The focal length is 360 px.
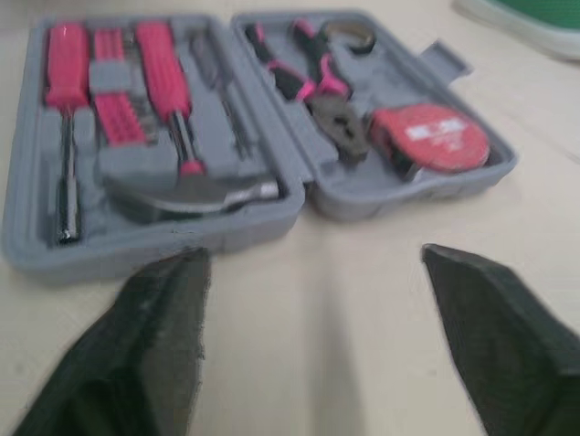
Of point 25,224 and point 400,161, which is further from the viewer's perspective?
point 400,161

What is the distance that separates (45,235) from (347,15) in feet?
0.914

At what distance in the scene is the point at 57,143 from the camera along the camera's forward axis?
17.0 centimetres

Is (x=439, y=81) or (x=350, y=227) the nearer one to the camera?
(x=350, y=227)

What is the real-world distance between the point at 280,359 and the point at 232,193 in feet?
0.233

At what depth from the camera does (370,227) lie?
0.175 meters

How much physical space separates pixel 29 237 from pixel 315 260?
4.40 inches

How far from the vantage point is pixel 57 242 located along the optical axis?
141mm

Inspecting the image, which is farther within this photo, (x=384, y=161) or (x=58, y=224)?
(x=384, y=161)

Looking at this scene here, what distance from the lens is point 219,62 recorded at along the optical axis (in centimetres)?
22.9

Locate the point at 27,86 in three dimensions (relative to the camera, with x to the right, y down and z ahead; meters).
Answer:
(-0.136, -0.068, 0.189)

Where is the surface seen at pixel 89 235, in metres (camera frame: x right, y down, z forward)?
(-0.082, 0.007, 0.148)

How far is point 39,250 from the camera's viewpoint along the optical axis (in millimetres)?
132

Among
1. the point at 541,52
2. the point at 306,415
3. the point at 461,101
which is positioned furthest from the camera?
the point at 541,52

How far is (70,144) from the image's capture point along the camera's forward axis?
0.173 meters

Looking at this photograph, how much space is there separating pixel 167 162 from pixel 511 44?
0.353 meters

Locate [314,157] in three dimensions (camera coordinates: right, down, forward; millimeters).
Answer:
(12, -30, 179)

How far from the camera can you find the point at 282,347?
0.135 m

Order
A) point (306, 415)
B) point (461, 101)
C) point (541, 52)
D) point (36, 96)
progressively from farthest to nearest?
point (541, 52) > point (461, 101) > point (36, 96) > point (306, 415)

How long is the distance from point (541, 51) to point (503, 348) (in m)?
0.390

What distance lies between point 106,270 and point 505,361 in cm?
13.2

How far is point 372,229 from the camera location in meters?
0.174

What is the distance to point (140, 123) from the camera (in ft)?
0.608
